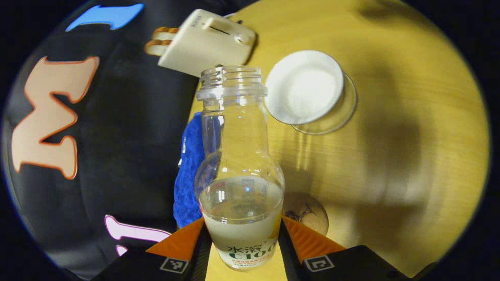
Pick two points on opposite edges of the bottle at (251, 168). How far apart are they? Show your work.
True size: about 5.0 cm
Edges: (198, 168), (280, 168)
Apparent size = 280 - 198 = 82 px
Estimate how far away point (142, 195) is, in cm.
39.6
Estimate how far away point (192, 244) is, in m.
0.087
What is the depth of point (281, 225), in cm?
12.0
